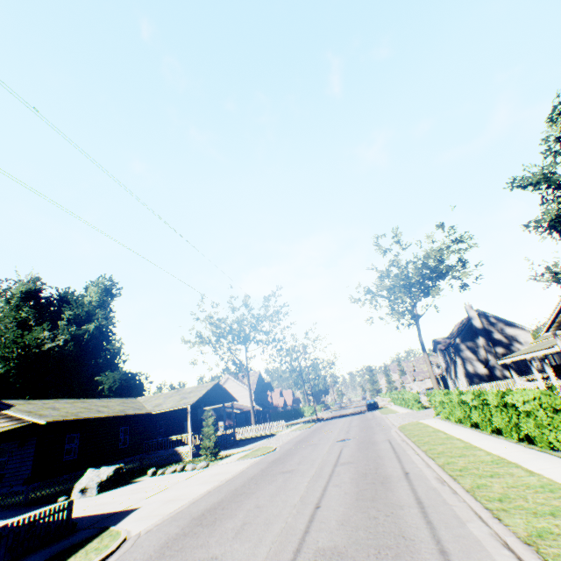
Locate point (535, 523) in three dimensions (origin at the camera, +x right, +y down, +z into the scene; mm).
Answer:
(4479, 4278, 4934)

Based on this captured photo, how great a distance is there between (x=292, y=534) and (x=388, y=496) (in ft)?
9.77

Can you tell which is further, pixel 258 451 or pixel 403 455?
pixel 258 451

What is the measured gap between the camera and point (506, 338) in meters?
40.8

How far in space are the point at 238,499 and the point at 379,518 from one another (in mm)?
5675

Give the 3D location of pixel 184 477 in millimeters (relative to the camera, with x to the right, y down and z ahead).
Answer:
(-5678, 11642, 16594)

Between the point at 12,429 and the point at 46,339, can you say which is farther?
the point at 46,339

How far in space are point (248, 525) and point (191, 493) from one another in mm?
5968

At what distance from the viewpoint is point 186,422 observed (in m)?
33.6

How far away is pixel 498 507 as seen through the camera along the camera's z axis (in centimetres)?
577

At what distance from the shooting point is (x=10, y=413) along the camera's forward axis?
1867 centimetres

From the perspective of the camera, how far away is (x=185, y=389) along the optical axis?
3180cm

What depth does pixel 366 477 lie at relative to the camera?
988 centimetres

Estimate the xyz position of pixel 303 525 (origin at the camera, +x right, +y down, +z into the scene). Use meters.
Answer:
(0.57, 6.01, 6.88)

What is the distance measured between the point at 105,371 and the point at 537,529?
82162 millimetres

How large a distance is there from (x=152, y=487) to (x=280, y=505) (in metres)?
10.6

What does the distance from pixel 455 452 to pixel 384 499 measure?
471 centimetres

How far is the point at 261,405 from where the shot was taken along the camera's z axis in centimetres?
5825

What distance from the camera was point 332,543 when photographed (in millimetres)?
5762

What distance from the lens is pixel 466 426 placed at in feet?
50.2

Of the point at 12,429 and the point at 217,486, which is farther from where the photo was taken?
the point at 12,429

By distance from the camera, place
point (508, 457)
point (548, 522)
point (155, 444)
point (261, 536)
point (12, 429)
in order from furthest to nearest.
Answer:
point (155, 444), point (12, 429), point (508, 457), point (261, 536), point (548, 522)

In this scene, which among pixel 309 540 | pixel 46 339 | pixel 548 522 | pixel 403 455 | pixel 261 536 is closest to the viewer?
pixel 548 522
